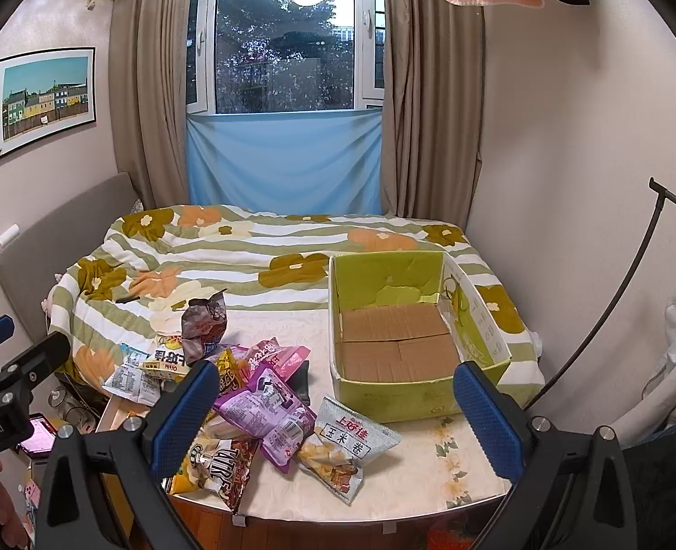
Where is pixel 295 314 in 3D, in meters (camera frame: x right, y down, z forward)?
(-0.087, 0.081, 0.562)

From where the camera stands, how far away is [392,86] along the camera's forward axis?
1.287 meters

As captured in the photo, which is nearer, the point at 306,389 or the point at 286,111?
the point at 306,389

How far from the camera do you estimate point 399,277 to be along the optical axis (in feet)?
1.897

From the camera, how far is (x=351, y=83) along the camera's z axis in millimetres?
1421

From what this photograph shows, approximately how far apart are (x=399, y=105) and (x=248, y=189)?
1.046 metres

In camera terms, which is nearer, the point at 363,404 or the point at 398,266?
the point at 363,404

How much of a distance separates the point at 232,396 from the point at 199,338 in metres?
0.143

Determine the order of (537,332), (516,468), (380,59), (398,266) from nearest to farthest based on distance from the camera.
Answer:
(516,468)
(398,266)
(537,332)
(380,59)

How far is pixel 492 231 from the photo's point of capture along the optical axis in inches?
54.50

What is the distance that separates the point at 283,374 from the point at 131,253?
1.074 meters

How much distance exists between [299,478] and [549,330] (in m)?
1.073

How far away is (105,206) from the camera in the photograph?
3.708 feet

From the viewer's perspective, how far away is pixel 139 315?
819mm

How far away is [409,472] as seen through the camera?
11.88 inches

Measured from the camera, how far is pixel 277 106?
1455 mm

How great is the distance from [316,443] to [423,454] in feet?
0.514

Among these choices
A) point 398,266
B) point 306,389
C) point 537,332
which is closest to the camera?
point 306,389

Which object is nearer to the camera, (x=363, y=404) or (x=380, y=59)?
(x=363, y=404)

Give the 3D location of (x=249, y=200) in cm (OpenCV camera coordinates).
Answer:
(-55.9, -47.4, 165.9)

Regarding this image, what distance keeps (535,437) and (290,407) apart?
32.5 cm

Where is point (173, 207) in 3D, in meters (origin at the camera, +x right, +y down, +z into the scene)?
(-0.886, -0.369, 1.283)

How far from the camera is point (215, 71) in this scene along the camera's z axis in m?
1.283
